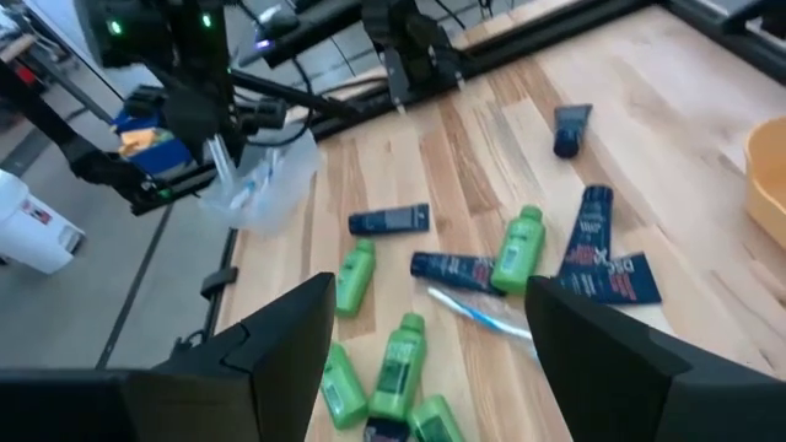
(1) What translation, in centimetres, carries the fingertip point onto the green bottle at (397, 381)? Express it along the camera axes: x right, y down, z forward.
Solution: (-0.7, 12.6, 25.5)
